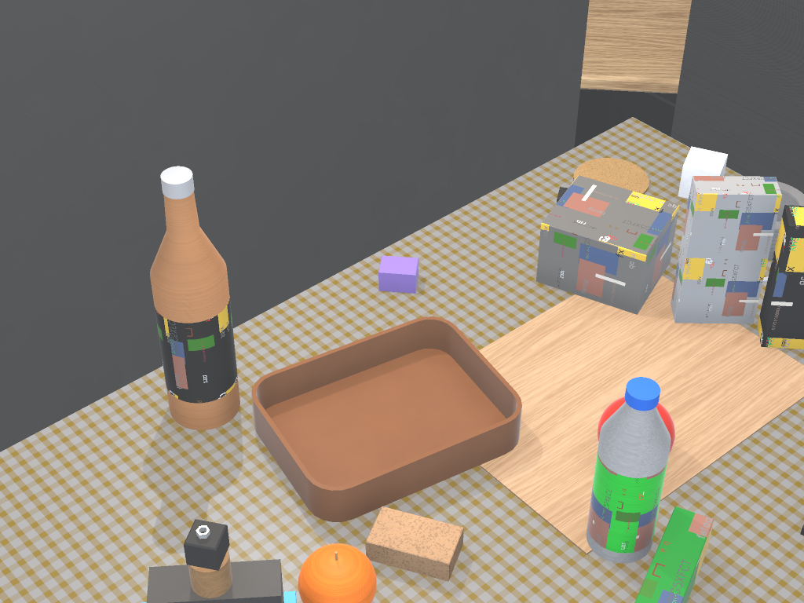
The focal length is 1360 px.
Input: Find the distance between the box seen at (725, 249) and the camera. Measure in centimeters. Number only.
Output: 151
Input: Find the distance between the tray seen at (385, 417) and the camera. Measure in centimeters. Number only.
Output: 145
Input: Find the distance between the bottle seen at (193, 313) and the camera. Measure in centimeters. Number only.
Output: 134
